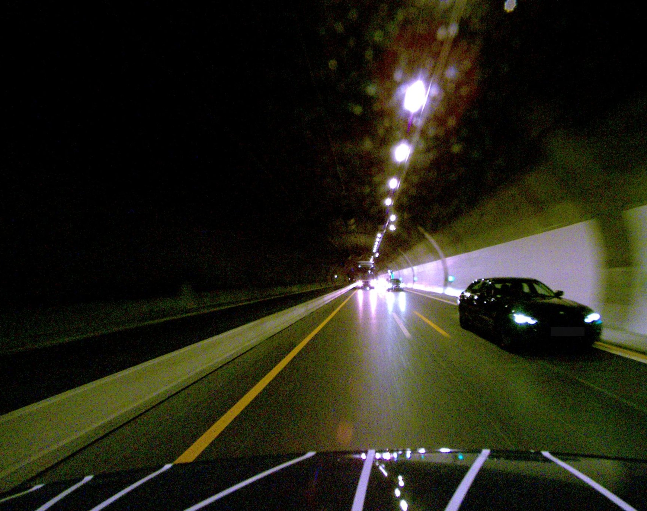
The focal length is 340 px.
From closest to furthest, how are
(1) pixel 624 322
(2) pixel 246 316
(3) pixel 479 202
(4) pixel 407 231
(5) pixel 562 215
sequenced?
(1) pixel 624 322 < (5) pixel 562 215 < (3) pixel 479 202 < (2) pixel 246 316 < (4) pixel 407 231

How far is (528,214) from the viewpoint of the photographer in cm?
1168

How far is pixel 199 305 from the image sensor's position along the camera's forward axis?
2082cm

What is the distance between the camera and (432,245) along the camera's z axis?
95.6 feet

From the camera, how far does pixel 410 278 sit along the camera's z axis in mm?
51691

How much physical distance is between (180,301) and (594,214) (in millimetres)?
18681

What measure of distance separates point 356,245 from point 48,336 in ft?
197

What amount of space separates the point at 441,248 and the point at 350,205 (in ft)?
29.5

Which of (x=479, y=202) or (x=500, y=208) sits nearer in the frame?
(x=500, y=208)

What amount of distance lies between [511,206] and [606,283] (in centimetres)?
498

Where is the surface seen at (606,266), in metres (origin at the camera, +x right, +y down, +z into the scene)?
(7.85, 0.29, 8.29)

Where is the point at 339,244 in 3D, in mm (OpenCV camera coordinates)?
(3390, -1854, 60781)

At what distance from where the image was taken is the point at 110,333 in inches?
484

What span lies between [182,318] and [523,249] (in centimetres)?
1545

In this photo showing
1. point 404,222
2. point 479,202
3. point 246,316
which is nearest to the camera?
point 479,202

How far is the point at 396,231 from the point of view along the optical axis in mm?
37211

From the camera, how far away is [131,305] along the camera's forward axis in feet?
51.2

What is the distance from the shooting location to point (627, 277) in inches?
297

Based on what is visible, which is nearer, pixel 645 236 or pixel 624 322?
pixel 645 236

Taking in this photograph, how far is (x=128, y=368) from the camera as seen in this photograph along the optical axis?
7307mm

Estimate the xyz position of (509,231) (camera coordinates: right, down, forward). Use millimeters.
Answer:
(8187, -1069, 13837)

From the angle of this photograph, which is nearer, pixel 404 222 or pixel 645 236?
pixel 645 236

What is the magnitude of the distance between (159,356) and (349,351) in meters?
4.39
